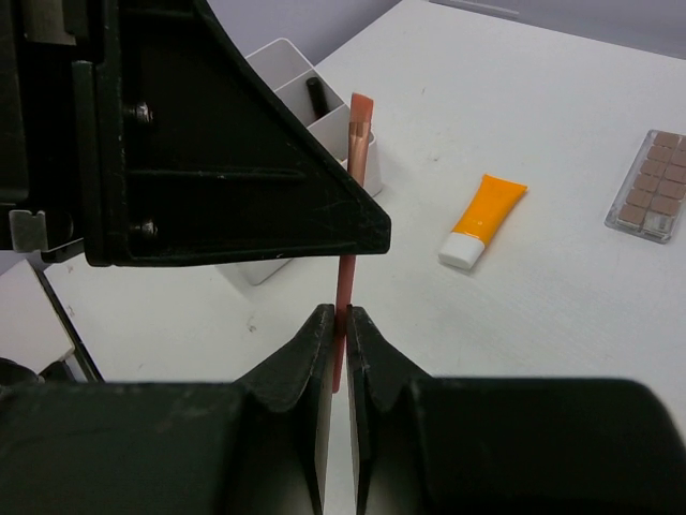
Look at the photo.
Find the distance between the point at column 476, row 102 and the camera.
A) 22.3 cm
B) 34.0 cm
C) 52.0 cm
C)
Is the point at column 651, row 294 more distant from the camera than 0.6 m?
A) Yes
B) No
B)
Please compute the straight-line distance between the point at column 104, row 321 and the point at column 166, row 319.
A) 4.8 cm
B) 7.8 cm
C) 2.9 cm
B)
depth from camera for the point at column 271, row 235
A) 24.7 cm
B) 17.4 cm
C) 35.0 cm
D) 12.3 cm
D)
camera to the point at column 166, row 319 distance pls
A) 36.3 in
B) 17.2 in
B)
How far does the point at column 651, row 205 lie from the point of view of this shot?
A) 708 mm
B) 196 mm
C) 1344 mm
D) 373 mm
D)
